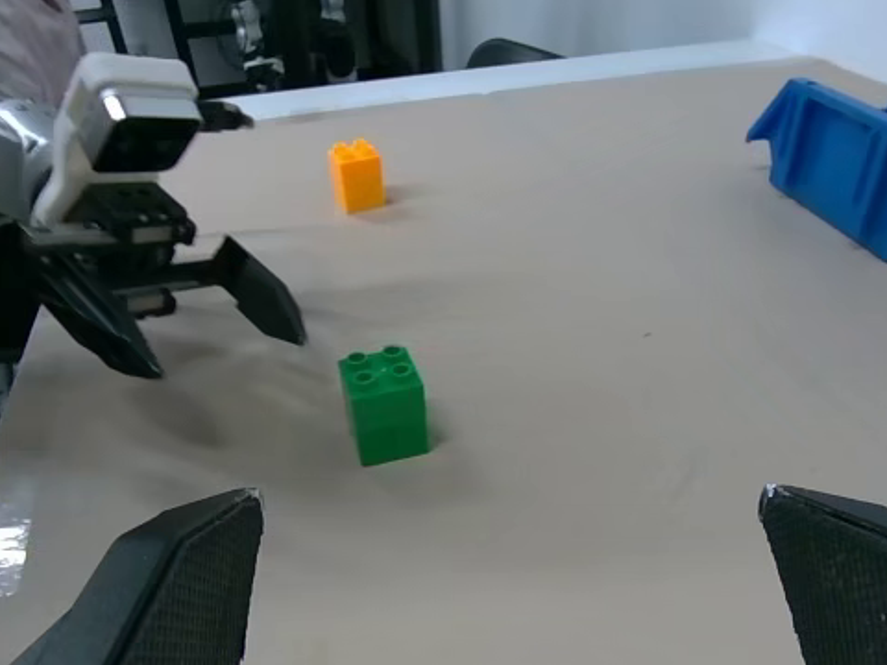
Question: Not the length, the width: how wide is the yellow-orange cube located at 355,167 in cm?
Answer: I'd say 3.6 cm.

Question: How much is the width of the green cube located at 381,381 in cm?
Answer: 3.3 cm or so.

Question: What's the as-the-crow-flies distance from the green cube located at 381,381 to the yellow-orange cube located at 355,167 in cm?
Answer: I get 28.2 cm.

